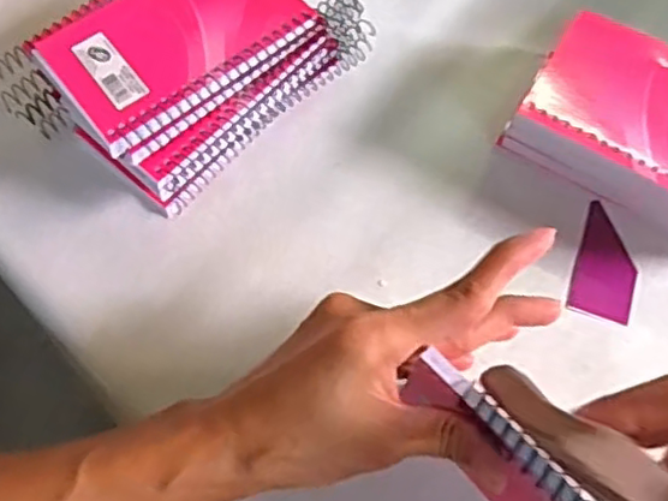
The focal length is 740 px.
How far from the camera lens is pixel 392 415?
0.999ft

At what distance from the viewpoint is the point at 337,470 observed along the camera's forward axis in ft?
1.003

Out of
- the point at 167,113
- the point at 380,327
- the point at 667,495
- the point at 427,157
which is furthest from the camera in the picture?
the point at 427,157

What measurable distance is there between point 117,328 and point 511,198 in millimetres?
236

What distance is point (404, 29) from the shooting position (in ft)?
1.610

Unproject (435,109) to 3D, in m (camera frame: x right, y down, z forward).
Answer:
(0.061, -0.089, 0.470)

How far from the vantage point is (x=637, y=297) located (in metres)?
0.424

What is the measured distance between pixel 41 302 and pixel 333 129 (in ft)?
0.661

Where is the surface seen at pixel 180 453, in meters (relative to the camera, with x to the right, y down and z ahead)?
(-0.064, 0.082, 0.304)

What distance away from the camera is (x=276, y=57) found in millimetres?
390

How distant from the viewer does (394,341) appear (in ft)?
0.975

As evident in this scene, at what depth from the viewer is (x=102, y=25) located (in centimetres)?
38.3

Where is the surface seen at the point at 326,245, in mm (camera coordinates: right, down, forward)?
(-6, -3, 425)

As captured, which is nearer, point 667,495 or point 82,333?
point 667,495

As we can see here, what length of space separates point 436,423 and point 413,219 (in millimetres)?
152

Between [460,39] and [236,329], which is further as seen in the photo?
[460,39]

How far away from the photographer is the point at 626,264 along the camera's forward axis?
0.430 m

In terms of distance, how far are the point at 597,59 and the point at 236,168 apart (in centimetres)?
20.6

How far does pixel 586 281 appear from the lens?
42.6 cm

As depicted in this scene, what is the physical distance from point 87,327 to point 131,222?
0.065 m

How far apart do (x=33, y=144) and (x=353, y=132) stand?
199 mm

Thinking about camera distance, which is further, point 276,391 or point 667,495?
point 276,391

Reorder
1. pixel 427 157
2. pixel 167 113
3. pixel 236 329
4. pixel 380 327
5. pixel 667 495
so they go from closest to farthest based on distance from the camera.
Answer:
pixel 667 495 → pixel 380 327 → pixel 167 113 → pixel 236 329 → pixel 427 157
